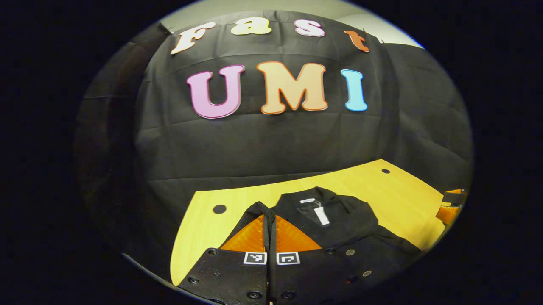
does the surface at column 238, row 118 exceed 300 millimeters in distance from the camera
Yes
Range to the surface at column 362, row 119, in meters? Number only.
0.629
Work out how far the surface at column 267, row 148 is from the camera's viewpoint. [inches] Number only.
25.2
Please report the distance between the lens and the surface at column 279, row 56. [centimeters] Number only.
49.1
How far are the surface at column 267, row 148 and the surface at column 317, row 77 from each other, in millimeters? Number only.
474
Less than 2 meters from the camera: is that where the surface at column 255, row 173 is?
Yes
